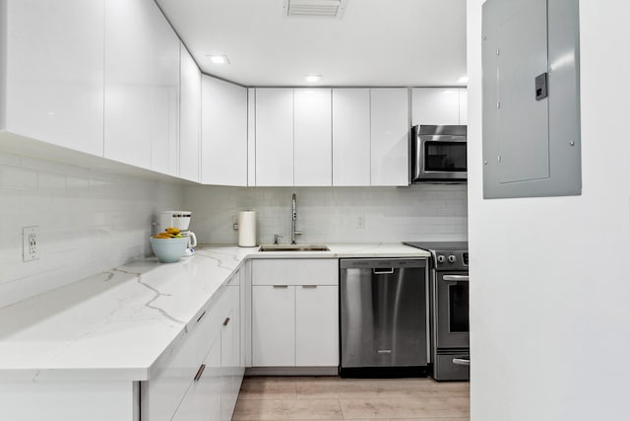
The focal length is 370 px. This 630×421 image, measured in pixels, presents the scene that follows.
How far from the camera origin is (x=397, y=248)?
9.73ft

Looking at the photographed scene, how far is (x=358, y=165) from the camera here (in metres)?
3.09

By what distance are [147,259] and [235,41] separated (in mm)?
1476

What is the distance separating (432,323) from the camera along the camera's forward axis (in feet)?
9.05

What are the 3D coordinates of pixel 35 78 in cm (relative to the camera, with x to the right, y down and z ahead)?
(-70, -33, 92)

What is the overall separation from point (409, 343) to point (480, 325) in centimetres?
168

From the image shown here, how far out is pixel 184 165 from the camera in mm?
2301

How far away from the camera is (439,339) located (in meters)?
2.72

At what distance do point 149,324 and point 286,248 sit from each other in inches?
84.5

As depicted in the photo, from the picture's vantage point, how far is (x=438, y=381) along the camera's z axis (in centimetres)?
270

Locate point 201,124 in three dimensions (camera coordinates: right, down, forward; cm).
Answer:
(-86, -65, 276)

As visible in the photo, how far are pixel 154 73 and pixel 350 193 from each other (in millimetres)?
2031

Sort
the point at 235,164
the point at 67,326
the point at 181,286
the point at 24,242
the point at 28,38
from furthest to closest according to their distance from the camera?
the point at 235,164 > the point at 181,286 > the point at 24,242 > the point at 67,326 > the point at 28,38

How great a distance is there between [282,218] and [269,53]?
4.73 feet

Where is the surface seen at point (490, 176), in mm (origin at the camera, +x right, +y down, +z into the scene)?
(539, -103, 1121)

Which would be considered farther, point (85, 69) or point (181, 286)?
point (181, 286)

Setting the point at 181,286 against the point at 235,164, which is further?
the point at 235,164

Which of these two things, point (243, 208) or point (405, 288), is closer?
point (405, 288)

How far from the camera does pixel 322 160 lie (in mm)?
3082

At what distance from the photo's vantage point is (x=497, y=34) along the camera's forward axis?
3.56 feet

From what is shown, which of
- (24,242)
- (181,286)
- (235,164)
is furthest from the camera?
(235,164)

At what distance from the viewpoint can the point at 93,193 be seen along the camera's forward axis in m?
1.78

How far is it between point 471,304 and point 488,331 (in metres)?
0.15
